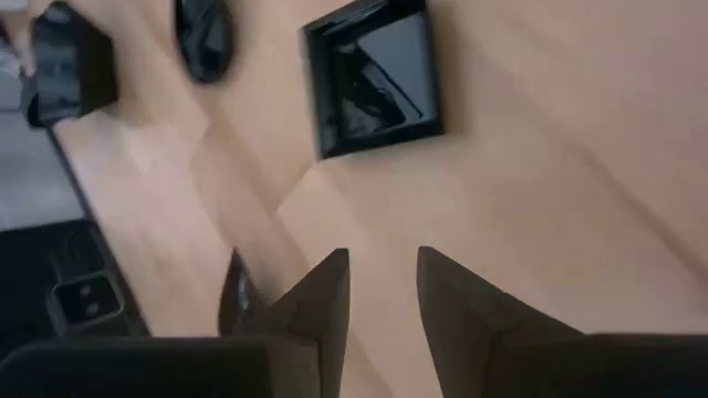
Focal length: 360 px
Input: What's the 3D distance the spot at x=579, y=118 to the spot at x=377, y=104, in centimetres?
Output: 7.2 centimetres
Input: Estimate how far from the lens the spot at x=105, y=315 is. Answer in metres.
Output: 0.301 metres
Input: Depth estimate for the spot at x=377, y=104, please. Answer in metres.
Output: 0.147 metres
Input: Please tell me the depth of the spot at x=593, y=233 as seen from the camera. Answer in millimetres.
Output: 120 millimetres
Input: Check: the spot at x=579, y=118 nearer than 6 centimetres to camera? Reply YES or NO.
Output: NO
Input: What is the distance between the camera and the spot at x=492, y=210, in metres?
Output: 0.137 metres
